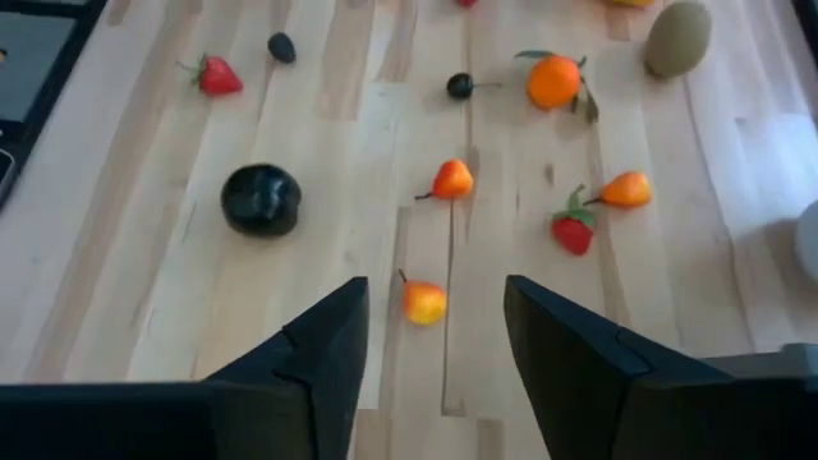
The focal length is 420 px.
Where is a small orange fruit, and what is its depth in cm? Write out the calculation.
Location: (555, 78)
Edges: (528, 82), (580, 82)
Span in pixels = 580 - 528 = 52 px
Physical span: about 4.4 cm
Depth = focal length * physical span / span in pixels = 420 * 4.4 / 52 = 35.5 cm
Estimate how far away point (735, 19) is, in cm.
43.7
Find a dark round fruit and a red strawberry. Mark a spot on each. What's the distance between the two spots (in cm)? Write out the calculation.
Dark round fruit: at (260, 191), depth: about 29.8 cm
Red strawberry: at (217, 81), depth: about 36.9 cm
Gap across the image: about 12.2 cm
Depth gap = 36.9 - 29.8 = 7.1 cm
Total distance = sqrt(gap across the image^2 + depth gap^2) = sqrt(12.2^2 + 7.1^2) = 14.1 cm
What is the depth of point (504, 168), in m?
0.360
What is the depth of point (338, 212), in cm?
34.1
